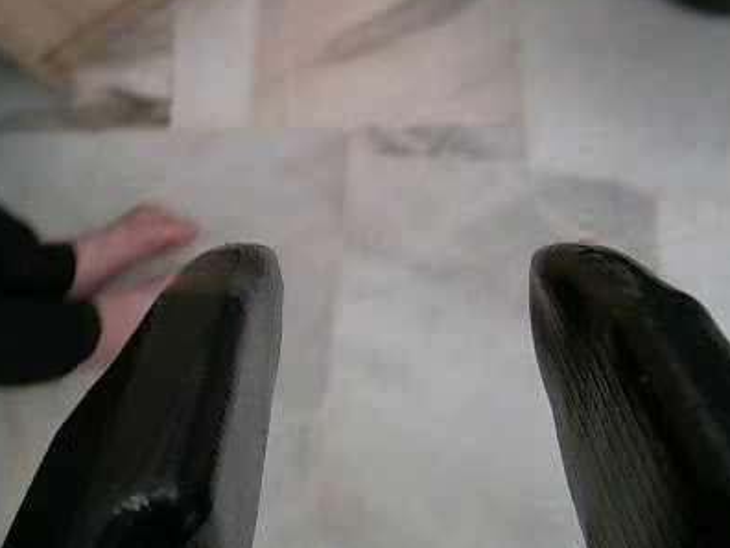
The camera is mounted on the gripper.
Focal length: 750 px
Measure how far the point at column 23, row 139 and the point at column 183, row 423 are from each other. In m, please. I get 0.995 m.
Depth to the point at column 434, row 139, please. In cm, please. About 82.6 cm from the camera.
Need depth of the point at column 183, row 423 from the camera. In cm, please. About 6.2 cm.
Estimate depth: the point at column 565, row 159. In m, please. The point at column 565, row 159 sits about 0.790 m away.
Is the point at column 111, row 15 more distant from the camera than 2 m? no
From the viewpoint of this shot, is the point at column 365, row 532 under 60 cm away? no
